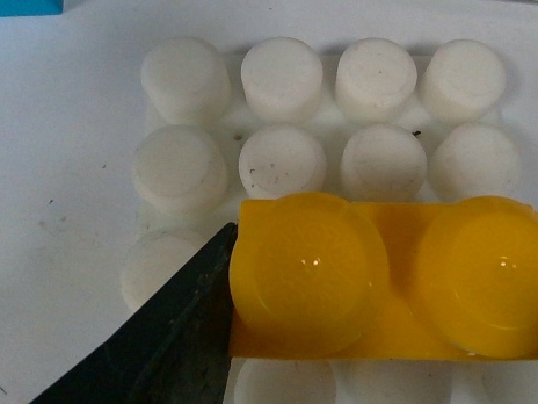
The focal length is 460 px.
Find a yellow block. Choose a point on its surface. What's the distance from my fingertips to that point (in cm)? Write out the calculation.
Where the fingertips would meet: pixel (384, 243), depth ~ 10.2 cm
Yellow block: pixel (336, 279), depth ~ 7.2 cm
Forward = object depth - fingertip depth = 7.2 - 10.2 = -3.0 cm
Right of the fingertips ~ -1.0 cm
Down from the fingertips ~ 0.0 cm
Total distance = sqrt(forward**2 + right**2 + down**2) = sqrt((-3.0)**2 + (-1.0)**2 + 0.0**2) = 3.2 cm
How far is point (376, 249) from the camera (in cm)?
7.5
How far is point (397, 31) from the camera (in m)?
0.190
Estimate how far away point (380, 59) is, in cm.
15.4
